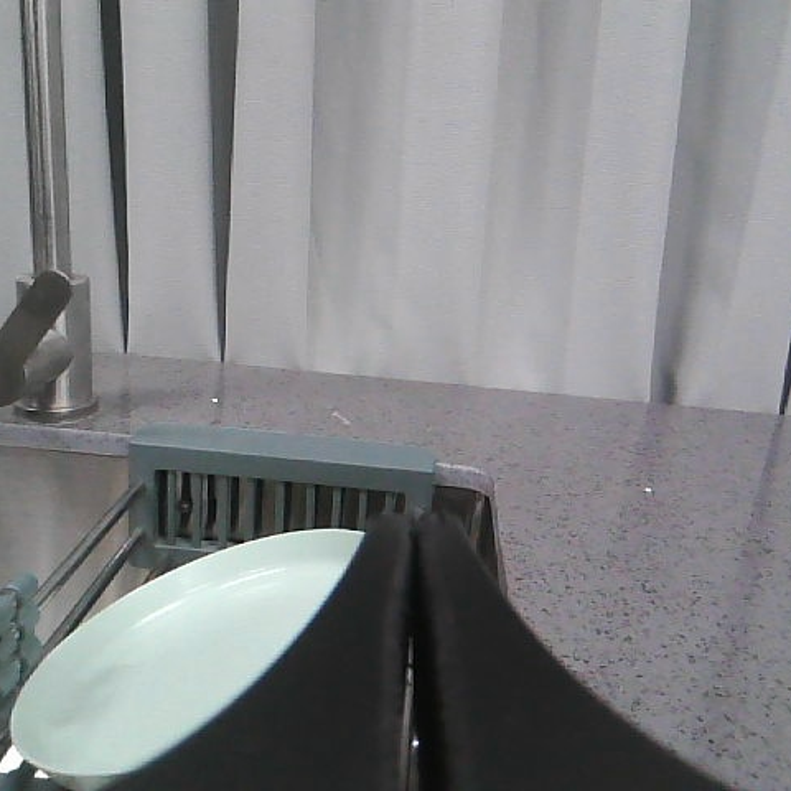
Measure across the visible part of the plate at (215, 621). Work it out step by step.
Real size ≈ 17.8 cm
Edges: (25, 758), (343, 531)
Size in the image = sqrt((343 - 25)^2 + (758 - 531)^2) = 391 px
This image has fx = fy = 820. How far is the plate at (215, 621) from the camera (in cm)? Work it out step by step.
Depth = focal length * real size / size in the image = 820 * 17.8 / 391 = 37.3 cm
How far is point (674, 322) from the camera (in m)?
0.664
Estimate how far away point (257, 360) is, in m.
0.687
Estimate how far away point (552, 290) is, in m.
0.661
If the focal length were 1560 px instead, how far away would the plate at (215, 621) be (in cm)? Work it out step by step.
Depth = focal length * real size / size in the image = 1560 * 17.8 / 391 = 71.0 cm
